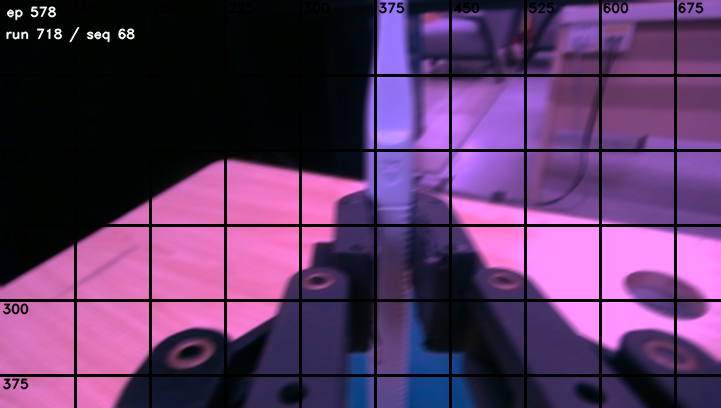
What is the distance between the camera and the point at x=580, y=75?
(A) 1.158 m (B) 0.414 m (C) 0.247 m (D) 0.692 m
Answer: (A) 1.158 m
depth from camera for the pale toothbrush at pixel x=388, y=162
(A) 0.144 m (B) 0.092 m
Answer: (B) 0.092 m
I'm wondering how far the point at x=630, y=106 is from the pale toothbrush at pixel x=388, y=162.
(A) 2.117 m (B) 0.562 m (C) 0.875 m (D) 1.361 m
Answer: (D) 1.361 m
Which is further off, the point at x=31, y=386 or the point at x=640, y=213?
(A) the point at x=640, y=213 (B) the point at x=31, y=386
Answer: (A) the point at x=640, y=213
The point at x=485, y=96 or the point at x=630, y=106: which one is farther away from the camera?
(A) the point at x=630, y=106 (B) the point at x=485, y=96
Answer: (B) the point at x=485, y=96
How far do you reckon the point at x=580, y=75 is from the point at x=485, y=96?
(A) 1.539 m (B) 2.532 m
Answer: (A) 1.539 m
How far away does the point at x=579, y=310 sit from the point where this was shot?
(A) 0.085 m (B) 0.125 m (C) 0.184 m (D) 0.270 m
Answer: (D) 0.270 m
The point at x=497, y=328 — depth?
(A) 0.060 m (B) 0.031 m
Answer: (A) 0.060 m
